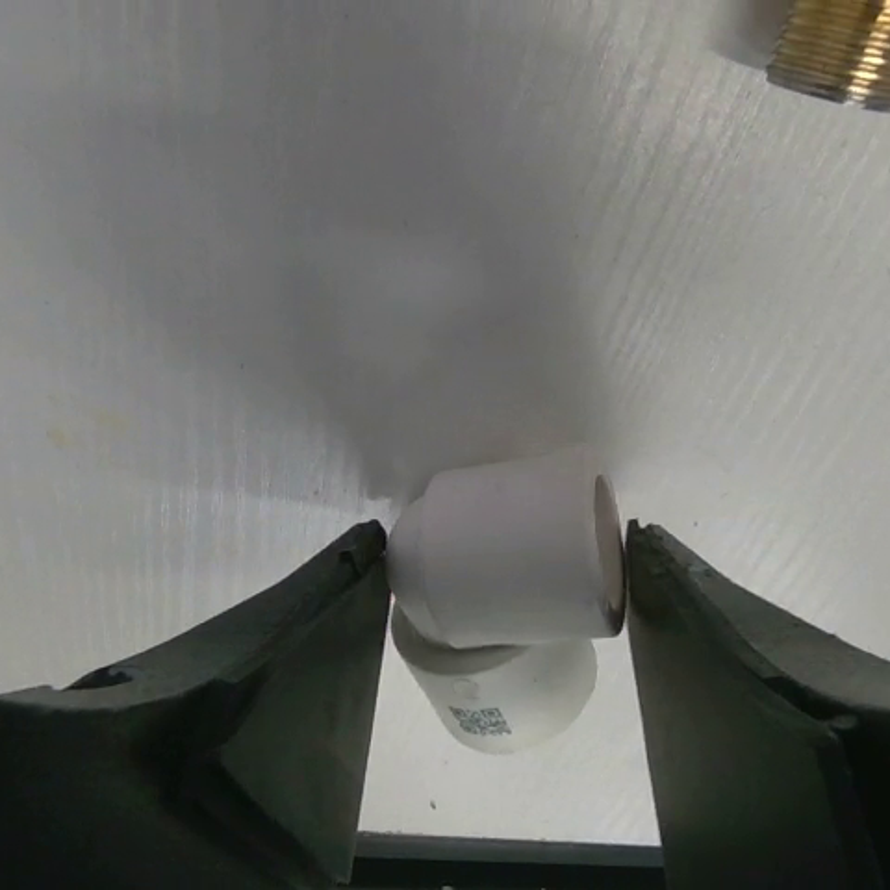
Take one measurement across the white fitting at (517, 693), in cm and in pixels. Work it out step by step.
Real size ≈ 3.6 cm
Opposite edges: (414, 676), (584, 704)
Apparent size = √((584 − 414)² + (704 − 676)²) = 172 px
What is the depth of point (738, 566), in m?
0.178
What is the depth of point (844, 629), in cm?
19.7
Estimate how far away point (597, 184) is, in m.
0.120
